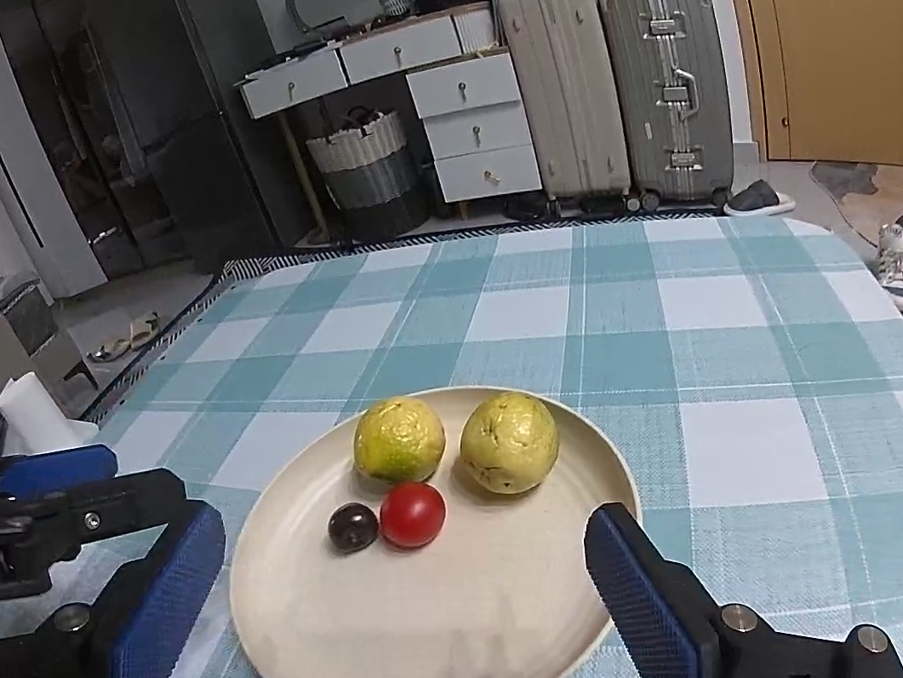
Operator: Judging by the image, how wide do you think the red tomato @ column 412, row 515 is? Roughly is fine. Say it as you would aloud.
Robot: three centimetres
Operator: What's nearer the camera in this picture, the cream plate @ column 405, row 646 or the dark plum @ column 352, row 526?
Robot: the cream plate
